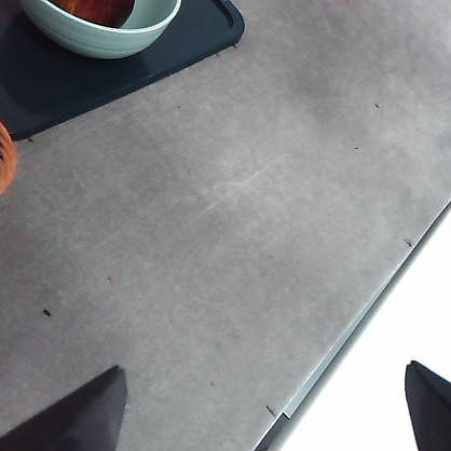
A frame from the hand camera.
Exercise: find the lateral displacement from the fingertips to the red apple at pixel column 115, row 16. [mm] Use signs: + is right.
-111

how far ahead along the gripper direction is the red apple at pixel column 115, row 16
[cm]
29.3

